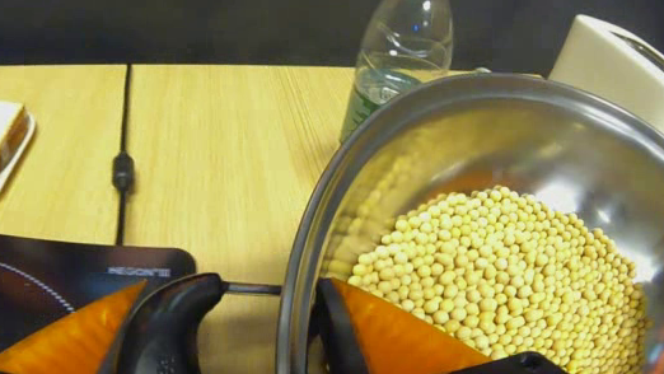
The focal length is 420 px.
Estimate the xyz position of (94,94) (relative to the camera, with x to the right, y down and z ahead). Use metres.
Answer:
(-0.253, -0.106, 0.366)

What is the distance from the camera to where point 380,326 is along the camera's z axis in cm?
12.0

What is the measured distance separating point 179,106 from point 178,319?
0.327 m

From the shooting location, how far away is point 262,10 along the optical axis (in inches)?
17.52

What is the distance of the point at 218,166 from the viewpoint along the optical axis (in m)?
0.342

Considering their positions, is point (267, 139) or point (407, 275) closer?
point (407, 275)

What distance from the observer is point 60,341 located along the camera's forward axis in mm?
89

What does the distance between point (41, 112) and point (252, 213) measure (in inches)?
9.89

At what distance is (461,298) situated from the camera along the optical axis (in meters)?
0.183

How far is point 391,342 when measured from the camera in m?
0.110

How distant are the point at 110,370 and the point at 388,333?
0.254 ft

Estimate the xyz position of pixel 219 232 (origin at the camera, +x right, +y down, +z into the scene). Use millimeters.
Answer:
(-83, 41, 296)

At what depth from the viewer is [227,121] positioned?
38.6 centimetres

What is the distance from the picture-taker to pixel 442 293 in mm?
186

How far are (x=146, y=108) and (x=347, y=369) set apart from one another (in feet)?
1.195

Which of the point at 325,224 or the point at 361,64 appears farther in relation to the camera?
the point at 361,64

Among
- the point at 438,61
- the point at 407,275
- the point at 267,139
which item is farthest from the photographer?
the point at 267,139

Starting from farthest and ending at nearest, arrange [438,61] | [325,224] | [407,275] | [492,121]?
[438,61], [492,121], [407,275], [325,224]

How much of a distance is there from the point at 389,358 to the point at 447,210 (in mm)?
132

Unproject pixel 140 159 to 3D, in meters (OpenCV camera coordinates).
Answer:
(-0.167, -0.023, 0.325)

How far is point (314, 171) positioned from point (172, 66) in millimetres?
236

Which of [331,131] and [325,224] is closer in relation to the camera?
[325,224]

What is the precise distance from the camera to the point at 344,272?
182 mm
